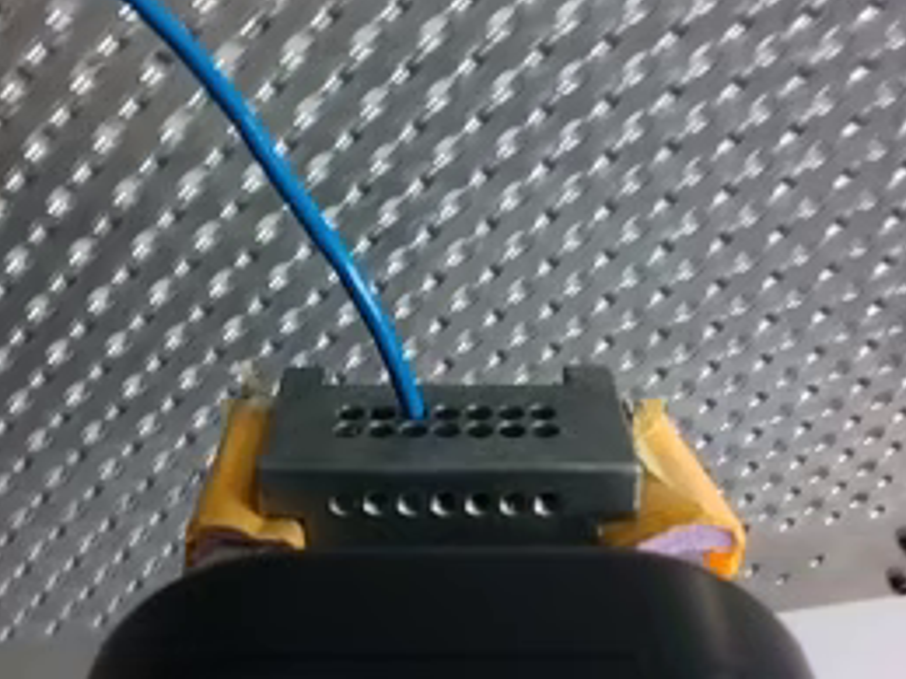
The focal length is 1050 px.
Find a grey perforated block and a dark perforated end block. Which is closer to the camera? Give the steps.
Grey perforated block: at (704, 92), depth ≈ 32.6 cm
Dark perforated end block: at (512, 470), depth ≈ 11.1 cm
Comparison: 11.1 < 32.6
Closer to the camera: dark perforated end block
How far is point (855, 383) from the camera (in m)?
0.413
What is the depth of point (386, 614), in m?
0.080
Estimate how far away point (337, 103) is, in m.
0.315
